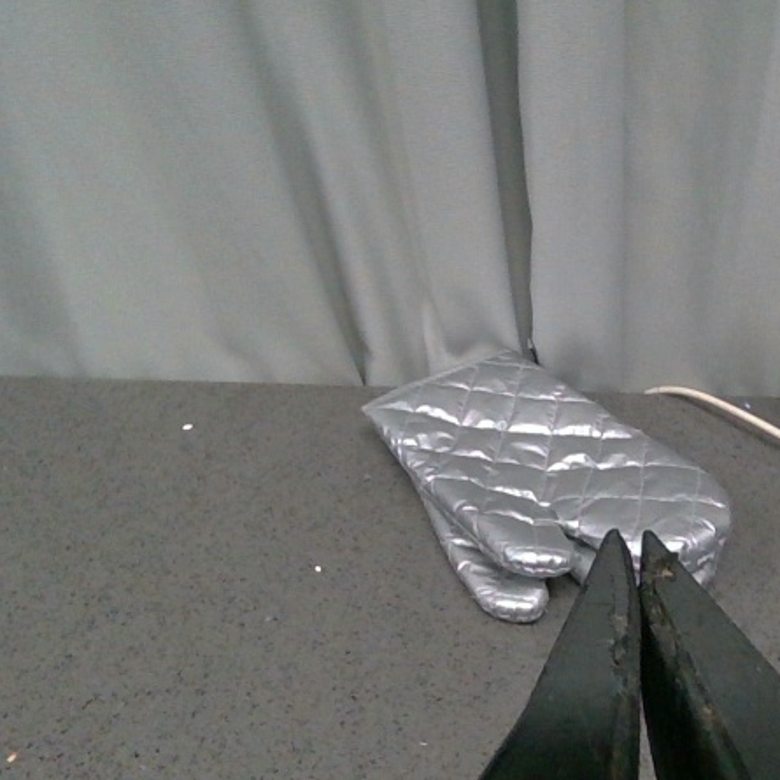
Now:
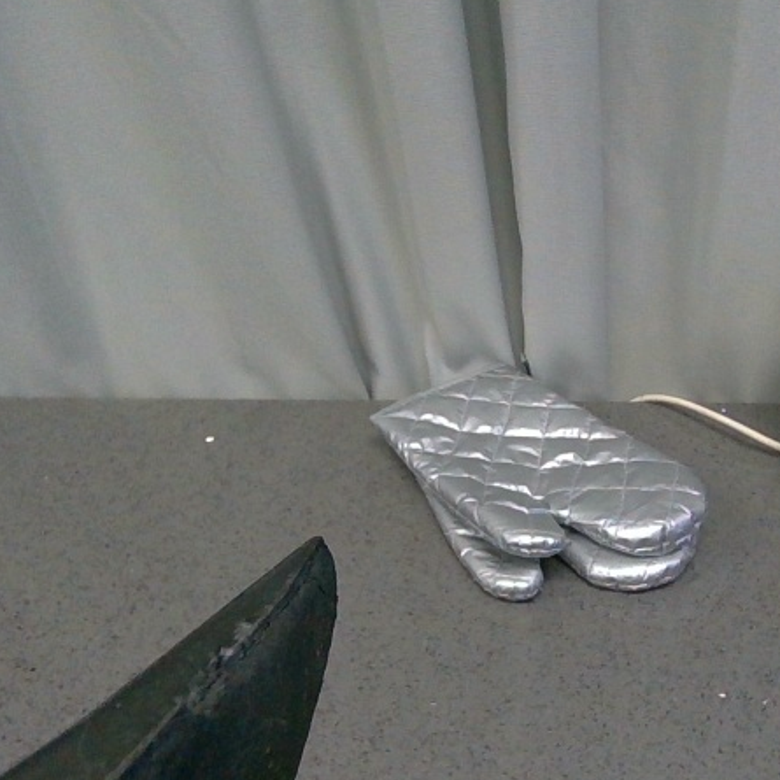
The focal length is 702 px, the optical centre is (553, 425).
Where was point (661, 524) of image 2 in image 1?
[682, 542]
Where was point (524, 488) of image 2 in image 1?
[529, 493]
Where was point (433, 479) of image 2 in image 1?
[429, 481]
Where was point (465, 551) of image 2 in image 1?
[462, 564]
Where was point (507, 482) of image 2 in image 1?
[510, 487]
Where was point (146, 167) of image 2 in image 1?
[113, 124]
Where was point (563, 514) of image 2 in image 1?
[572, 525]
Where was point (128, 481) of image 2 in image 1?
[96, 473]
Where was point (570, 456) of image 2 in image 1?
[580, 457]
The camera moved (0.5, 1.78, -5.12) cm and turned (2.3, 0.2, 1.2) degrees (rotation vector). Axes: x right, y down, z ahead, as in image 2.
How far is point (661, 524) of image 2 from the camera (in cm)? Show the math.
Match in image 1: (682, 542)
Lens distortion: small
With the camera's turn undone = (682, 542) rotated by (-2.3, -0.2, -1.2) degrees = (683, 568)
Disparity in y = 568 - 524 = 44 px
Pixels from centre = 568 - 425 = 143 px
Depth = (focal length * move down - pixels from centre * move ahead) / disparity = (702 * 1.78 - 143 * (-5.12)) / 44 = (1249.56 - (-732.16)) / 44 = 1981.72 / 44 = 45.0 cm
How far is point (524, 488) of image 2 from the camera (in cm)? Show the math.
Match in image 1: (529, 493)
Lens distortion: small
With the camera's turn undone = (529, 493) rotated by (-2.3, -0.2, -1.2) degrees = (528, 522)
Disparity in y = 522 - 488 = 34 px
Pixels from centre = 522 - 425 = 97 px
Depth = (focal length * move down - pixels from centre * move ahead) / disparity = (702 * 1.78 - 97 * (-5.12)) / 34 = (1249.56 - (-496.64)) / 34 = 1746.2 / 34 = 51.4 cm
